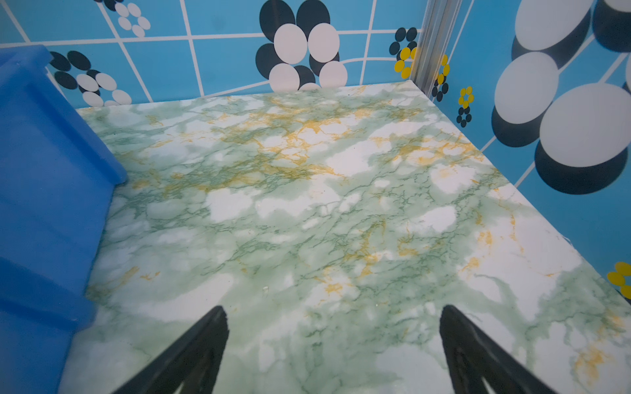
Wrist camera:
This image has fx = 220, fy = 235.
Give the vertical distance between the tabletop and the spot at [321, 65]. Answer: 0.9 inches
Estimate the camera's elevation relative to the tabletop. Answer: 7.3 inches
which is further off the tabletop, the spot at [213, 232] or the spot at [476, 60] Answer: The spot at [476, 60]
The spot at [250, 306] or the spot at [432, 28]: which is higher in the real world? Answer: The spot at [432, 28]
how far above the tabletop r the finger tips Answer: 3.2 inches
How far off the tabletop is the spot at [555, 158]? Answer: 0.8 inches
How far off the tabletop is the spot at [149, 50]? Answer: 2.1 inches
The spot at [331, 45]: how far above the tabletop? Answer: 2.1 inches
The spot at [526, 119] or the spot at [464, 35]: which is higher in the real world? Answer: The spot at [464, 35]
